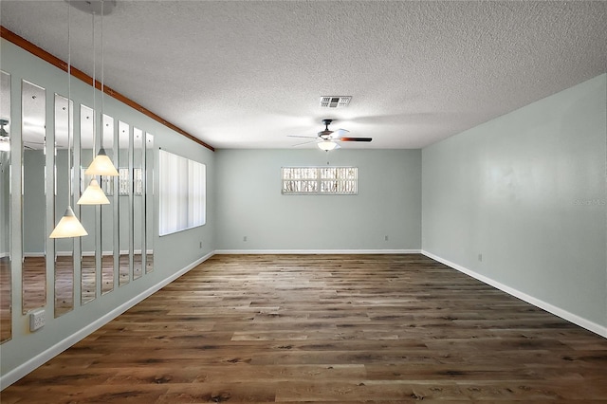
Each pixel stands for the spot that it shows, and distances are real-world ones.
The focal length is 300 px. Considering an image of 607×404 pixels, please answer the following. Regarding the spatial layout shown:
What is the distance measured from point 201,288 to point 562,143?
16.5 ft

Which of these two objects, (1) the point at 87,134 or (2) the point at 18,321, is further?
(1) the point at 87,134

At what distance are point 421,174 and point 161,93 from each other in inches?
237

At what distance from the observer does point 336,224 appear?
24.0 ft

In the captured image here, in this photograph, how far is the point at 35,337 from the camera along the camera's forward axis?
2.36 meters

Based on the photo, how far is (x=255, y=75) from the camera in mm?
2904

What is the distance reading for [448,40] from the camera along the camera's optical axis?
2.27 metres

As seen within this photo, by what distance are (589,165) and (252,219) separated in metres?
6.01

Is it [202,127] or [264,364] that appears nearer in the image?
[264,364]

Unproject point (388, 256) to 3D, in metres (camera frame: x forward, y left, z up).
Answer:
(6.95, -1.98, -1.27)

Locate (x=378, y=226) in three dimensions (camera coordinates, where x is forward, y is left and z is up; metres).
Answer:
(7.32, -1.86, -0.60)

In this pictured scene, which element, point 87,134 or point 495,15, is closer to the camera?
point 495,15

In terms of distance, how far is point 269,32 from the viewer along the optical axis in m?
2.17

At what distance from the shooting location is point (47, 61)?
249cm

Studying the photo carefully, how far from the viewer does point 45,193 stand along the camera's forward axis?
2.47m

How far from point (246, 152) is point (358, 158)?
278 cm

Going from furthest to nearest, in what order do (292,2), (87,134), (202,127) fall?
(202,127), (87,134), (292,2)

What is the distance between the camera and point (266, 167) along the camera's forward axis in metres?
7.30

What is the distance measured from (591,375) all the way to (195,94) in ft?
14.6

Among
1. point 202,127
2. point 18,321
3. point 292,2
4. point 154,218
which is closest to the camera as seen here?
point 292,2

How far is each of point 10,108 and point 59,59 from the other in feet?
2.27

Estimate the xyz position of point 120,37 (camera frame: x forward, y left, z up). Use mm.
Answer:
(2236, 1373, 1237)

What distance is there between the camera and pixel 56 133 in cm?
257
